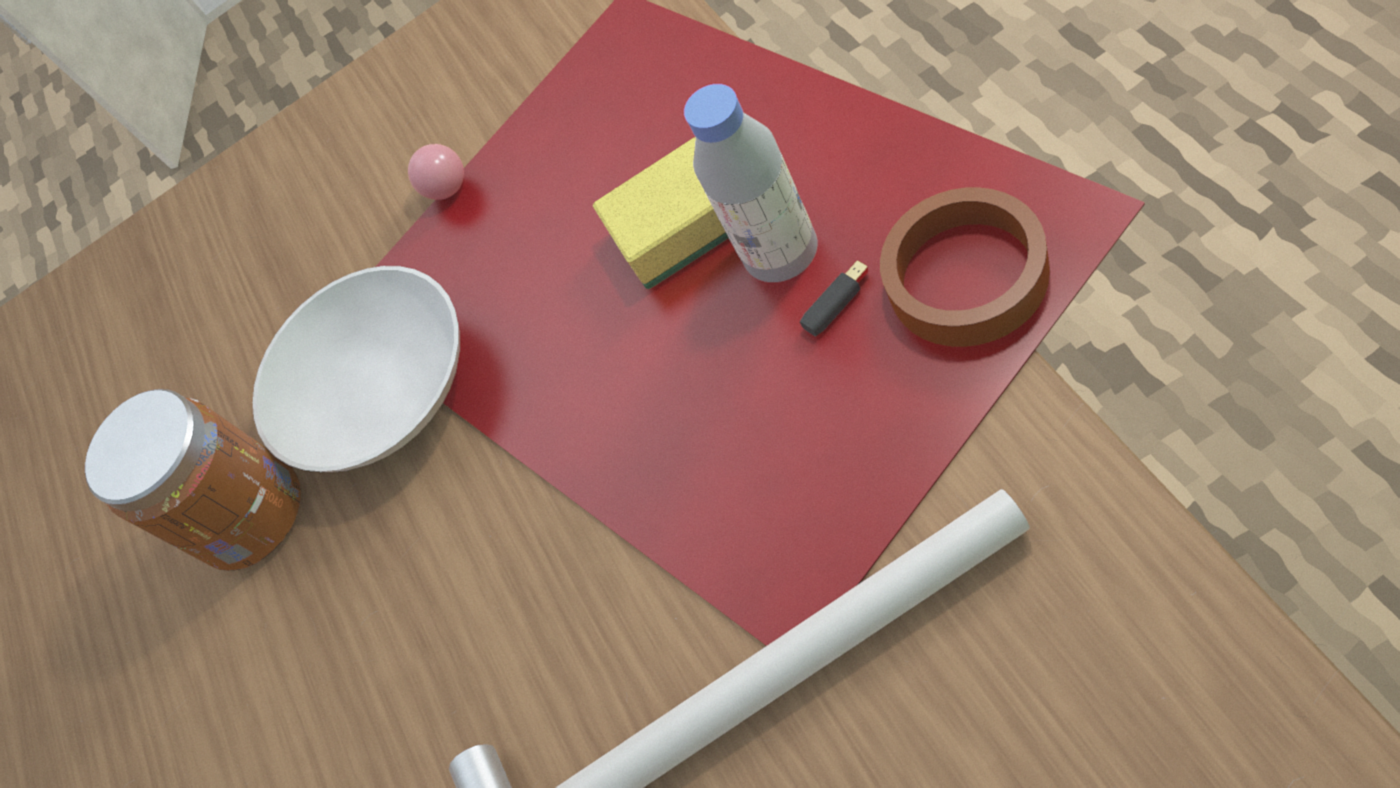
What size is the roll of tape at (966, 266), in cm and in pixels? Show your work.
True size ≈ 9.4 cm
Edge pixels: (887, 293), (1045, 240)
Size in pixels = sqrt((1045 - 887)^2 + (293 - 240)^2) = 167 px
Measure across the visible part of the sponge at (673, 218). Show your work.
True size ≈ 6.8 cm
Edge pixels: (643, 171), (698, 257)
Size in pixels = sqrt((698 - 643)^2 + (257 - 171)^2) = 102 px
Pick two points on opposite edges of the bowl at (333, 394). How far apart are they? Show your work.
True size ≈ 15.4 cm
Edge pixels: (274, 454), (441, 287)
Size in pixels = sqrt((441 - 274)^2 + (454 - 287)^2) = 236 px
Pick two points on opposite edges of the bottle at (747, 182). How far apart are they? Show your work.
True size ≈ 4.7 cm
Edge pixels: (710, 201), (784, 164)
Size in pixels = sqrt((784 - 710)^2 + (201 - 164)^2) = 83 px
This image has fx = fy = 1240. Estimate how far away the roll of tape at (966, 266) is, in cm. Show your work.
Distance from the camera = focal length * true size / size in pixels = 1240 * 9.4 / 167 = 69.8 cm
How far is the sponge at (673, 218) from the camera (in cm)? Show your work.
Distance from the camera = focal length * true size / size in pixels = 1240 * 6.8 / 102 = 82.7 cm
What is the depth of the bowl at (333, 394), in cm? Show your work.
Distance from the camera = focal length * true size / size in pixels = 1240 * 15.4 / 236 = 80.9 cm
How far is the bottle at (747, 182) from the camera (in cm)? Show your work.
Distance from the camera = focal length * true size / size in pixels = 1240 * 4.7 / 83 = 70.2 cm
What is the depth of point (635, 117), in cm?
89.2
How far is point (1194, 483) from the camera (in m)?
1.365
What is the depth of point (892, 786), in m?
0.618
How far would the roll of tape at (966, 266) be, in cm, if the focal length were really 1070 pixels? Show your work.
Distance from the camera = focal length * true size / size in pixels = 1070 * 9.4 / 167 = 60.2 cm
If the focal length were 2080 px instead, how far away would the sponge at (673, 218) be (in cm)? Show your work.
Distance from the camera = focal length * true size / size in pixels = 2080 * 6.8 / 102 = 138.7 cm
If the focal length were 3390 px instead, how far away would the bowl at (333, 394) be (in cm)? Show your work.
Distance from the camera = focal length * true size / size in pixels = 3390 * 15.4 / 236 = 221.2 cm
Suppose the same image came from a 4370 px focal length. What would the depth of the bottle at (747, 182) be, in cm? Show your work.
Distance from the camera = focal length * true size / size in pixels = 4370 * 4.7 / 83 = 247.5 cm
